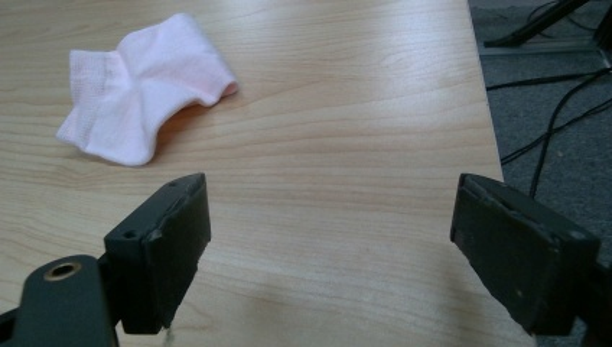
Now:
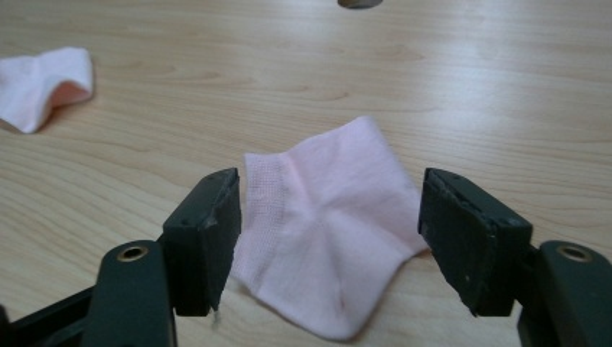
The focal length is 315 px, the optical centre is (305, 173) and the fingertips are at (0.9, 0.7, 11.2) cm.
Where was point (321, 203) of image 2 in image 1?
[136, 75]
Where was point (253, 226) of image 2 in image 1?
[79, 101]
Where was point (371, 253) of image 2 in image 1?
[175, 103]
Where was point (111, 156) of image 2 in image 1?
out of view
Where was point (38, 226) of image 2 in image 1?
out of view
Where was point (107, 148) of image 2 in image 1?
out of view
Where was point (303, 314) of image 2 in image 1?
[121, 155]
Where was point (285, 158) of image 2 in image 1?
[115, 54]
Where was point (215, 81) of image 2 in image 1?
[85, 30]
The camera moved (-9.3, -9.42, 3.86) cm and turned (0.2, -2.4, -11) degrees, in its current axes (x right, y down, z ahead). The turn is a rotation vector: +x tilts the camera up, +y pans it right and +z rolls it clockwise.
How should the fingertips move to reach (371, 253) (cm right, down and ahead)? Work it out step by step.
Same point in image 1: (175, 103)
Lens distortion: small
Corrected for the turn = (175, 103) rotated by (-0.2, 2.4, 11) degrees = (205, 83)
Disparity in y = 83 - 253 = -170 px
Pixels from centre = 83 - 173 = -90 px
Depth = (focal length × move down - pixels from centre × move ahead) / disparity = (315 × (-9.42) - (-90) × 3.86) / (-170) = (-2967.3 - (-347.4)) / (-170) = -2619.9 / (-170) = 15.4 cm
Right of the camera = (x - centre x) × depth / focal length = (371 - 305) × 15.4 / 315 = 3.2 cm
Down from the camera = (y - centre y) × depth / focal length = (253 - 173) × 15.4 / 315 = 3.9 cm
From the fingertips = (right, down, depth) - fingertips = (3.2, 3.9, 15.4) - (0.9, 0.7, 11.2) = (2.3, 3.2, 4.2) cm
Between the fingers? no
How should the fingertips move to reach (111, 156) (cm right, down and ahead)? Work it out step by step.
Same point in image 1: out of view, so can't triangulate
Estimated depth ≈ 22.4 cm
Right of the camera = (x - centre x) × depth / focal length = (111 - 305) × 22.4 / 315 = -13.8 cm
Down from the camera = (y - centre y) × depth / focal length = (156 - 173) × 22.4 / 315 = -1.2 cm
From the fingertips = (right, down, depth) - fingertips = (-13.8, -1.2, 22.4) - (0.9, 0.7, 11.2) = (-14.7, -1.9, 11.2) cm
Between the fingers? no
